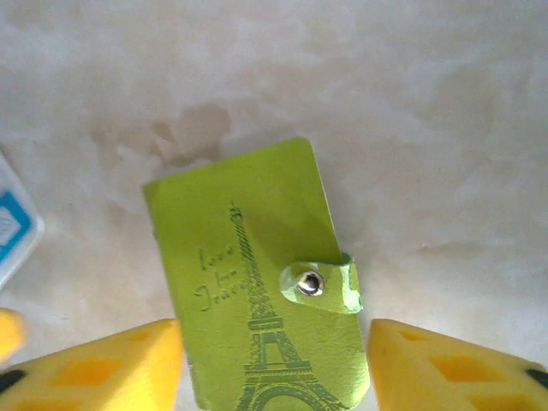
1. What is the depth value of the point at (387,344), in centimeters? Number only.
8.0
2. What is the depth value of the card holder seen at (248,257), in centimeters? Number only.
13.1
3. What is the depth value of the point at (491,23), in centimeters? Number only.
10.9
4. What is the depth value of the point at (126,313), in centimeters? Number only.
17.2
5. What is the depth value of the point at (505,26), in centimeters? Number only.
10.8
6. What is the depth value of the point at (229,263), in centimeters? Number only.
13.4
